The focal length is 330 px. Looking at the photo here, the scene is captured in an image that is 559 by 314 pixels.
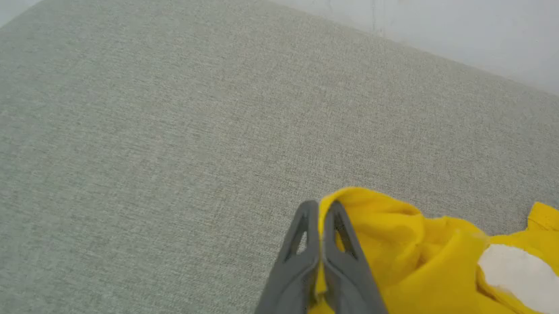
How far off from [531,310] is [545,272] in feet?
0.087

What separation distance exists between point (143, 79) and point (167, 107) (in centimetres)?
3.5

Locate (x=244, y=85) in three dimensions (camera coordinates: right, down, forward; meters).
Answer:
(-0.024, -0.051, 0.245)

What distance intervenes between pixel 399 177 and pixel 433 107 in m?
0.087

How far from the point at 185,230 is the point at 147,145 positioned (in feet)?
0.202

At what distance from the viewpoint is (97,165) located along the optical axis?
0.195m

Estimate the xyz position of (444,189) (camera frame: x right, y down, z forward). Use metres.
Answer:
(0.101, 0.020, 0.193)

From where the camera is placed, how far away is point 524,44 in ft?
1.256

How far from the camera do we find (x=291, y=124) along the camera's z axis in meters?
0.222

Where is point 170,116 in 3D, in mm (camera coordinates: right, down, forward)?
(-67, -25, 221)

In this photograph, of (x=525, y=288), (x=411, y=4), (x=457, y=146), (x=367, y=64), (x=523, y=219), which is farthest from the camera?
(x=411, y=4)

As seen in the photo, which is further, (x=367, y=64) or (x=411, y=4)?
(x=411, y=4)

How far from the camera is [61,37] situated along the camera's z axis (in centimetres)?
27.3

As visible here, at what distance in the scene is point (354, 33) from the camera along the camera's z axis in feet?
1.070

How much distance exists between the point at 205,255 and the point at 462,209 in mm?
145

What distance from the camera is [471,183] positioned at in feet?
0.649

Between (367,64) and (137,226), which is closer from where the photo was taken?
(137,226)

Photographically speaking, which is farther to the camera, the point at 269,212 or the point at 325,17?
the point at 325,17

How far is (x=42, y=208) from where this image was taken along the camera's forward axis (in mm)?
180

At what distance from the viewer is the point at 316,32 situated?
31.4cm

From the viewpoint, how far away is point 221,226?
6.82 inches

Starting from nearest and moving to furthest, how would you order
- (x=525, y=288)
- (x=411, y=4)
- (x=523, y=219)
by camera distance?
(x=525, y=288), (x=523, y=219), (x=411, y=4)

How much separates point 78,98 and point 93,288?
127mm
